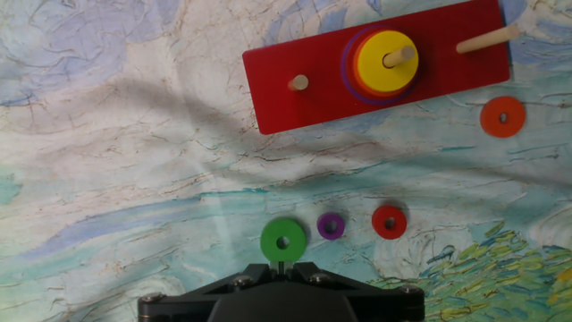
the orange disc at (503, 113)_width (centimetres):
3
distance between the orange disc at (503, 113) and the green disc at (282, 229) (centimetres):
18
